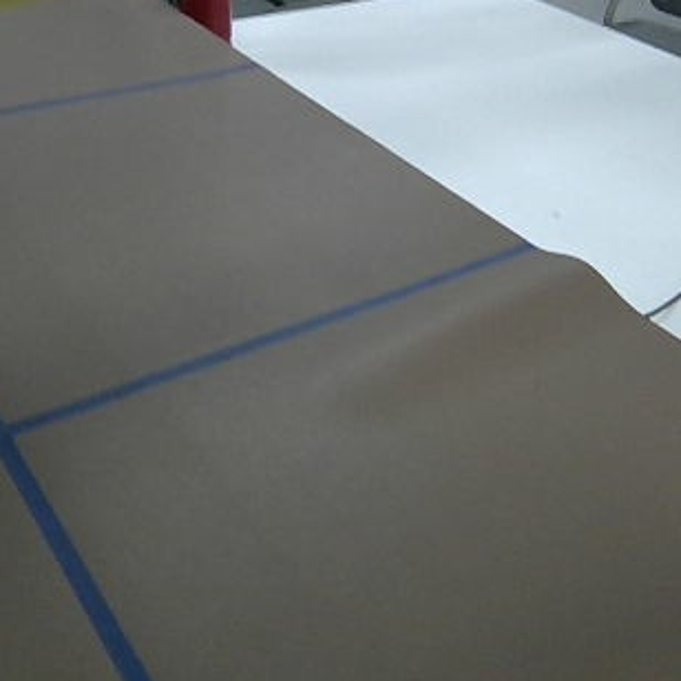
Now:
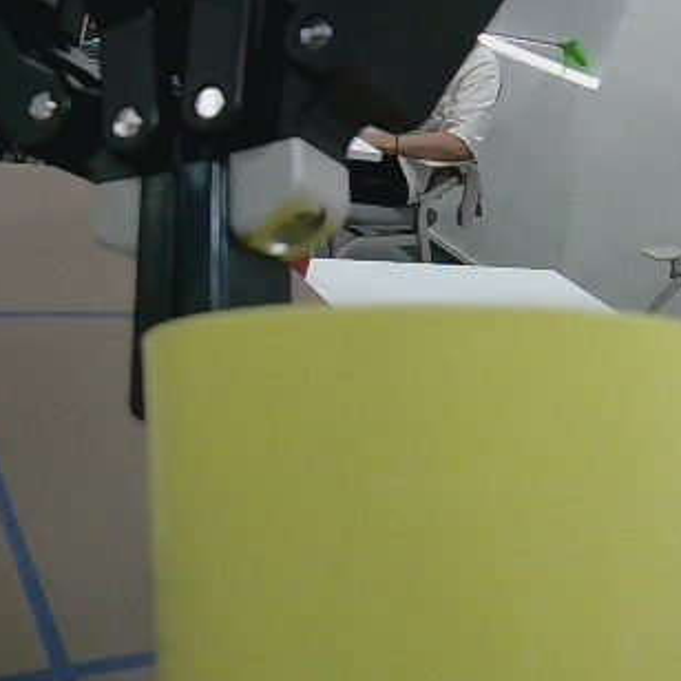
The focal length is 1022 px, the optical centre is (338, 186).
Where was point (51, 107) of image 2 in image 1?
moved
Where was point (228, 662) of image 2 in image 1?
moved
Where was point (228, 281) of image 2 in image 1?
moved
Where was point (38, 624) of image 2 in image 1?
out of view
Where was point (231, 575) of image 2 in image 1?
moved
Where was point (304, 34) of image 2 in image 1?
moved
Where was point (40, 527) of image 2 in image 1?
out of view
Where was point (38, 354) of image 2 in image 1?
out of view
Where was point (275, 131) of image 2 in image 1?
moved
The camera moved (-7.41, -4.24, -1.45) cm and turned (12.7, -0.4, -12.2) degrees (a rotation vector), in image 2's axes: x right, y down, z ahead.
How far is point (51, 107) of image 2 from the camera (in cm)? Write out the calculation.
Match in image 1: it moved, so can't triangulate
Depth by eye ~ 19.3 cm
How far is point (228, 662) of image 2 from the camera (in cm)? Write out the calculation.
Match in image 1: it moved, so can't triangulate
Depth by eye ~ 11.4 cm
